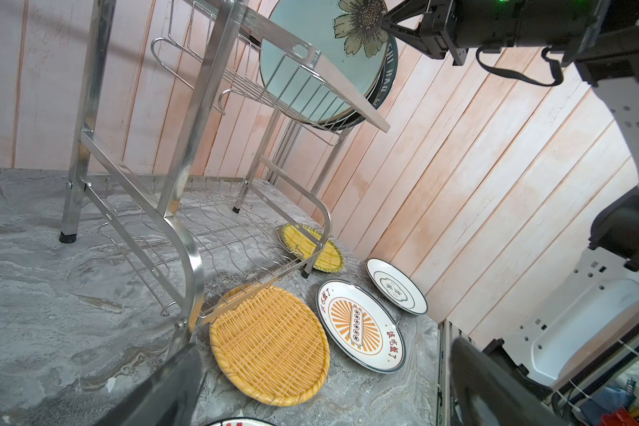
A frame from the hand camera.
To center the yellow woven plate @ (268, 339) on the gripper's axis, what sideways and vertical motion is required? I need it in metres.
Go 0.077 metres to the left and 0.226 metres down.

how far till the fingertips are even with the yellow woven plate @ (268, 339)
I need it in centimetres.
That'd be 18.3 centimetres.

